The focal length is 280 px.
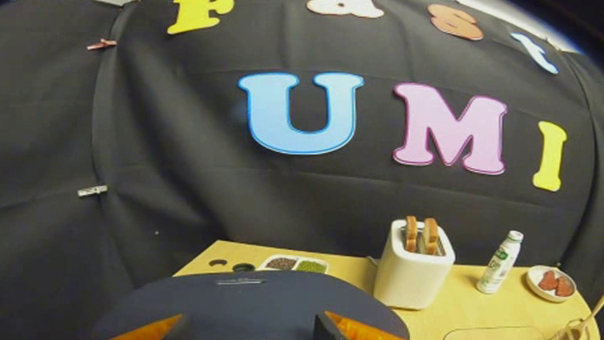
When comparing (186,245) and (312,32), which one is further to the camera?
(186,245)

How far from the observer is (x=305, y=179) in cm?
75.8

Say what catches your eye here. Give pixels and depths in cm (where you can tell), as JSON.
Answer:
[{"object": "wooden spoon", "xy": [596, 308]}, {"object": "bench", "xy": [475, 309], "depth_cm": 44.8}, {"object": "closed rice cooker", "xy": [246, 318]}]

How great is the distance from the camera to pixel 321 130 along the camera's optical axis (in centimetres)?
72.7

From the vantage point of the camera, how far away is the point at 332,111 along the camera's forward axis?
71.5cm

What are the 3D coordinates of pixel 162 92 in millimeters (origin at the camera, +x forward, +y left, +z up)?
(738, 413, 296)

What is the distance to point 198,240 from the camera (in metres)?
0.830

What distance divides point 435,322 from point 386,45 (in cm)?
76.3

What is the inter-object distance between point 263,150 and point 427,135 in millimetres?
463

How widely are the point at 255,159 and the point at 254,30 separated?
438 mm

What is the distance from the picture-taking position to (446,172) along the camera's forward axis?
70.7 cm

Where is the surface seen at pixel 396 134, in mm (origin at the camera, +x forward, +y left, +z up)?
(710, -258, 116)

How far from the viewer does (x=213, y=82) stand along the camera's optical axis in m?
0.724

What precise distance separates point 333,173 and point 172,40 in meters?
0.683

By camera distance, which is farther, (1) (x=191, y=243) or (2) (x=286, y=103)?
(1) (x=191, y=243)

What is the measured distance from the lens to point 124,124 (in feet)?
2.517

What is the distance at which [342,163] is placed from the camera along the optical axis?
739 millimetres
